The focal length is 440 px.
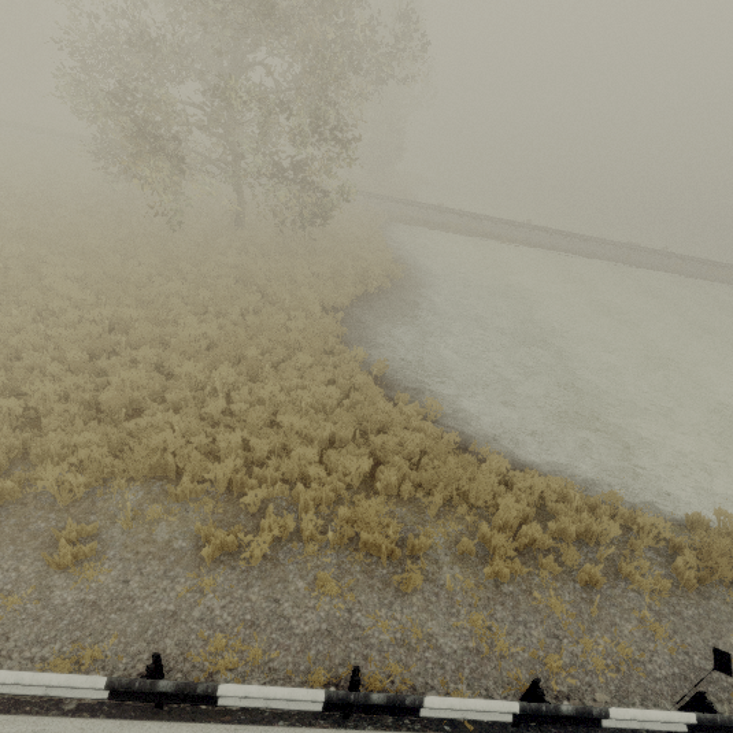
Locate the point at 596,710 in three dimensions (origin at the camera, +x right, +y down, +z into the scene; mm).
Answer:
(2423, 3613, 4324)

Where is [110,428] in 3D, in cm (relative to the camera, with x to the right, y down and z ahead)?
(-453, 111, 806)

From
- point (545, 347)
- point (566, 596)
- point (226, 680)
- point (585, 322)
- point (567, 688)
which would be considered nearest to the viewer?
point (226, 680)

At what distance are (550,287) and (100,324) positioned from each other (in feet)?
70.6

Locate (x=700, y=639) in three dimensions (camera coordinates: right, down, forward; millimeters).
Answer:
(5110, 4162, 6227)

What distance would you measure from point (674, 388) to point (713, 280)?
24130 mm

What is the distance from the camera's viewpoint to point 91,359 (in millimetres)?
10724

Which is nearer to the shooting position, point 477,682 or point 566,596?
point 477,682

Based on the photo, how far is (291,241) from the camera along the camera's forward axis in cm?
2106

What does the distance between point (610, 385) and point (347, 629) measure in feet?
41.2

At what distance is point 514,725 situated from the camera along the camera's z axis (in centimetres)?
486

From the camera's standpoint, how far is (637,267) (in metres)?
32.0

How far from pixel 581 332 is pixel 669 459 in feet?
27.9

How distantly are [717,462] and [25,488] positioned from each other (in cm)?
1562

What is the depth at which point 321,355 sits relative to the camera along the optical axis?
11790mm

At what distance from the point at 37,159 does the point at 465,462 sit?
30.7 m

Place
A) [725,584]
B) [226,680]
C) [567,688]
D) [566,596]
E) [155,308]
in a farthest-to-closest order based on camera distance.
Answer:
[155,308], [725,584], [566,596], [567,688], [226,680]

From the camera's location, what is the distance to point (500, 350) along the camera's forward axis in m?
15.3

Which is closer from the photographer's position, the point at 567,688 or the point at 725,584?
the point at 567,688

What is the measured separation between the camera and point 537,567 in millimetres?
6987

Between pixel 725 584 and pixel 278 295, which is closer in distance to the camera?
pixel 725 584

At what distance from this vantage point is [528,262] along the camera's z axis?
94.7 ft
